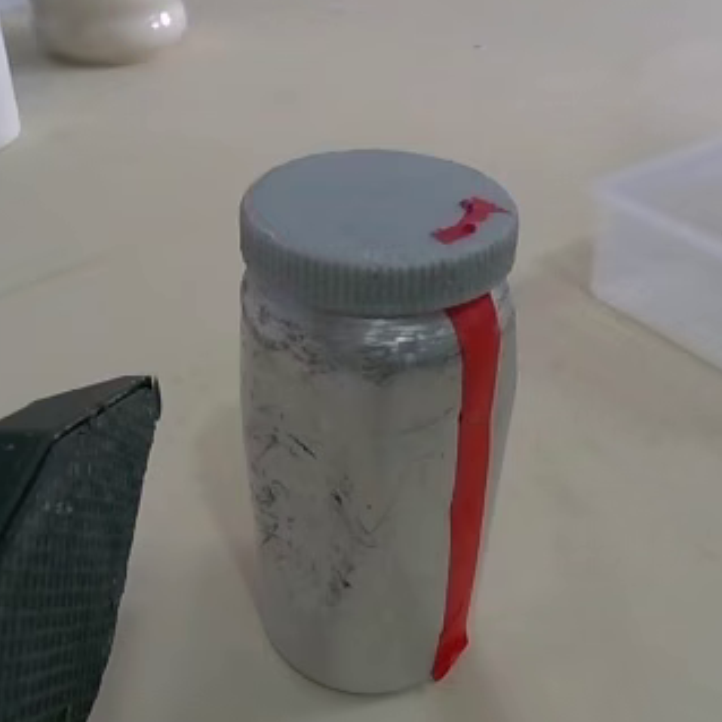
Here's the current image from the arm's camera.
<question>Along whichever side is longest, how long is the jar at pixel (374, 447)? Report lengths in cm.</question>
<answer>~11.4 centimetres</answer>
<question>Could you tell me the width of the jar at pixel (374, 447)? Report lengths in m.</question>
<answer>~0.050 metres</answer>
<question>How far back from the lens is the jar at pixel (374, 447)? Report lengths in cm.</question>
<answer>~15.5 centimetres</answer>
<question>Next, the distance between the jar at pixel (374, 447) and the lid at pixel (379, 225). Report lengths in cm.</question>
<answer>~3.8 centimetres</answer>
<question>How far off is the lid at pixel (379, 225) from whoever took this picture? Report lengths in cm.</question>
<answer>~14.9 centimetres</answer>
